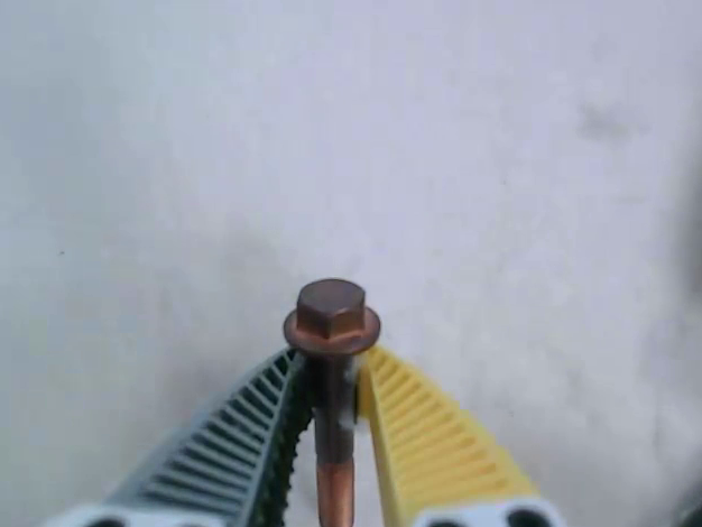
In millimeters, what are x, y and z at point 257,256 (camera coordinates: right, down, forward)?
(-31, -2, 168)

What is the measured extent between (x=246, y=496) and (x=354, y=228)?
105mm

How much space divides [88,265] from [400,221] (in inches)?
4.09

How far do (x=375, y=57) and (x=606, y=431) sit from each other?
149 millimetres

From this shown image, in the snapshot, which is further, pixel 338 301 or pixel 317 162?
pixel 317 162

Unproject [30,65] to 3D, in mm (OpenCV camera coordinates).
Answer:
(-117, -72, 186)

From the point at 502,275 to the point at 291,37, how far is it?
0.382 feet

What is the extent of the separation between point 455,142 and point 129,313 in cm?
12.4

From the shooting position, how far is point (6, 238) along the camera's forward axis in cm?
16.8

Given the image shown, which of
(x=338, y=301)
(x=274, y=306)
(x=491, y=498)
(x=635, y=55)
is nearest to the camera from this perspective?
(x=491, y=498)

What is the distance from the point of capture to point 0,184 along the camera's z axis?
17.3 centimetres

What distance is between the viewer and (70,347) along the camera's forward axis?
0.522 feet

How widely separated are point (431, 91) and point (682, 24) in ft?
0.339

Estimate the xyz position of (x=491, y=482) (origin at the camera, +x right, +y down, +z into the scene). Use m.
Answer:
(0.022, 0.035, 0.081)

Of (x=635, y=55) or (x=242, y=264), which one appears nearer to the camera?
(x=242, y=264)

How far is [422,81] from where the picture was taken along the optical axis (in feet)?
0.610

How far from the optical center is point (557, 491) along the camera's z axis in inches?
5.92

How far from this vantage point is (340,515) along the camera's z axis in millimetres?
131

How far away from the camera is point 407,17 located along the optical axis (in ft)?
0.633

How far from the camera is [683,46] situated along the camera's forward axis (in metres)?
0.192

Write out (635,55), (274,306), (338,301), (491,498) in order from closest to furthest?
1. (491,498)
2. (338,301)
3. (274,306)
4. (635,55)

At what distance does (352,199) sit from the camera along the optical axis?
0.174 m

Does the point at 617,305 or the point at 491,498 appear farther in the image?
the point at 617,305
